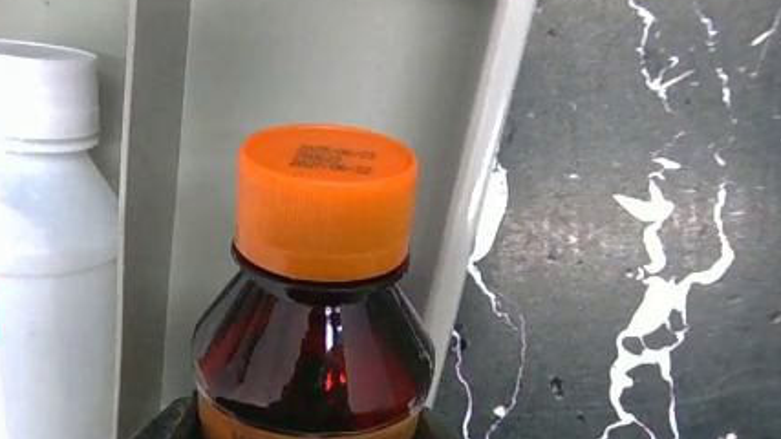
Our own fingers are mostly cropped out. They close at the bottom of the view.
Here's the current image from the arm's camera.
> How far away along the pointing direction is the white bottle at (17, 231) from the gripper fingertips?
2.7 cm
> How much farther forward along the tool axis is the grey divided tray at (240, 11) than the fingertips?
7.7 cm
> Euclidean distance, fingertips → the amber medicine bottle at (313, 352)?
4.1 cm
